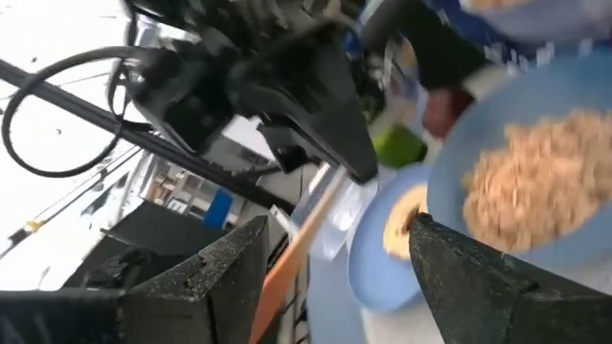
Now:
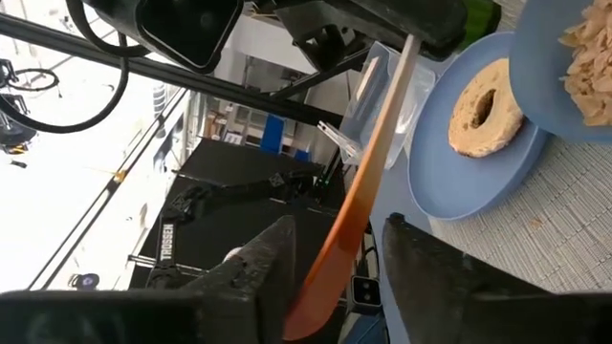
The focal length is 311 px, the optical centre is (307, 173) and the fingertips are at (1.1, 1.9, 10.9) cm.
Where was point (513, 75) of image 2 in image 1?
[429, 198]
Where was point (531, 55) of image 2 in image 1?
[442, 187]
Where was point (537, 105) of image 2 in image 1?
[447, 221]
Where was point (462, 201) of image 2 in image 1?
[389, 295]
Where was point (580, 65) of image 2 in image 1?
[471, 201]
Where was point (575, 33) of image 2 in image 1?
[469, 178]
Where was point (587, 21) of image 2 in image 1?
[476, 171]
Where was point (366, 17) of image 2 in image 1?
[320, 149]
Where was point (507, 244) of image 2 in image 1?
[423, 339]
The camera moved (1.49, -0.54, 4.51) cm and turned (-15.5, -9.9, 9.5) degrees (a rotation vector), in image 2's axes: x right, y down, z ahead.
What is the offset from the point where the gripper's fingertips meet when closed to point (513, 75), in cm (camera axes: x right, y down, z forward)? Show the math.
Same point in image 1: (429, 198)
Lens distortion: small, but the point shifts too little to triangulate reliably
Depth by eye ≈ 21.6 cm
Right of the camera ≈ 14.6 cm
Down from the camera ≈ -6.9 cm
Offset = (right, down, depth) - fingertips = (14.6, -6.9, 21.6) - (1.1, 1.9, 10.9) = (13.5, -8.8, 10.7) cm
Between the fingers? no
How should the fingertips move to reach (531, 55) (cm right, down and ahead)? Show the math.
Same point in image 1: (442, 187)
Lens distortion: small, but the point shifts too little to triangulate reliably
Depth by eye ≈ 21.5 cm
Right of the camera ≈ 15.7 cm
Down from the camera ≈ -8.3 cm
Offset = (right, down, depth) - fingertips = (15.7, -8.3, 21.5) - (1.1, 1.9, 10.9) = (14.6, -10.2, 10.6) cm
Between the fingers? no
